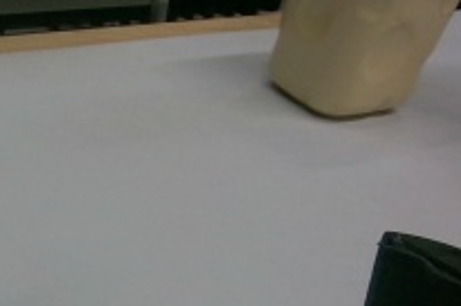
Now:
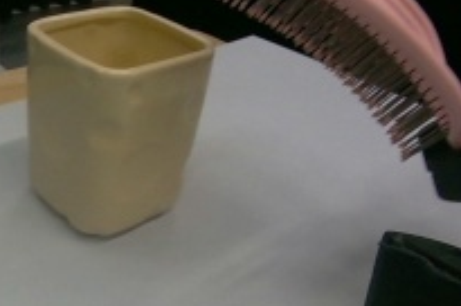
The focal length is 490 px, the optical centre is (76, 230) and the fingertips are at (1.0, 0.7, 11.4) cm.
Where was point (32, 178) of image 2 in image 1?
[271, 71]
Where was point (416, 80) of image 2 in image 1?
out of view
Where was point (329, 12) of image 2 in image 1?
out of view
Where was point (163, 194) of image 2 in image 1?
[398, 87]
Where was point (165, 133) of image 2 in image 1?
[423, 19]
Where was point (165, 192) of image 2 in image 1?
[401, 86]
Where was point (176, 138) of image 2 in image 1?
[428, 29]
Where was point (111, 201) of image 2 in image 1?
[357, 77]
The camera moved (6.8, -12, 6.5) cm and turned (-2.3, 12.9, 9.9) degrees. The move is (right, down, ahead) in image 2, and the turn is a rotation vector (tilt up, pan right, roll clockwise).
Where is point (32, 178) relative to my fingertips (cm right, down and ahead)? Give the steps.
Match in image 1: (271, 71)
Lens distortion: small
Without the rotation = (271, 71) rotated by (2.3, -12.9, -9.9) degrees = (124, 38)
Shift in y = 38 - 178 = -140 px
Pixels from centre = 38 - 230 = -192 px
Depth = (focal length · move down - pixels from centre · move ahead) / shift = (490 · (-12) - (-192) · 6.5) / (-140) = (-5880 - (-1248)) / (-140) = -4632 / (-140) = 33.1 cm
Right of the camera = (x - centre x) · depth / focal length = (32 - 76) · 33.1 / 490 = -3.0 cm
Down from the camera = (y - centre y) · depth / focal length = (178 - 230) · 33.1 / 490 = -3.5 cm
From the fingertips = (right, down, depth) - fingertips = (-3.0, -3.5, 33.1) - (1.0, 0.7, 11.4) = (-4.0, -4.2, 21.7) cm
If I closed now, would that point be between the fingertips? no
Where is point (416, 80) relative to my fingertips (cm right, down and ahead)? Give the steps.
Match in image 1: out of view, so can't triangulate
Depth ≈ 18.4 cm
Right of the camera = (x - centre x) · depth / focal length = (416 - 76) · 18.4 / 490 = 12.8 cm
Down from the camera = (y - centre y) · depth / focal length = (80 - 230) · 18.4 / 490 = -5.6 cm
From the fingertips = (right, down, depth) - fingertips = (12.8, -5.6, 18.4) - (1.0, 0.7, 11.4) = (11.8, -6.3, 7.0) cm
If I closed now, would that point be between the fingertips? no
